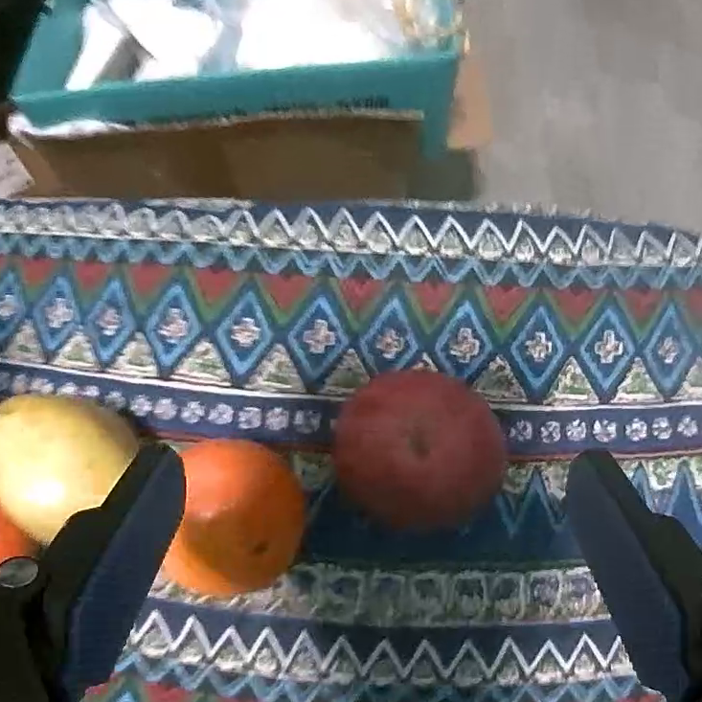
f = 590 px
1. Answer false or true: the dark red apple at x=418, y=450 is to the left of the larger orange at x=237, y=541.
False
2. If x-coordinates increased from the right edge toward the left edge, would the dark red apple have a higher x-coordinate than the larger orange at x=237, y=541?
No
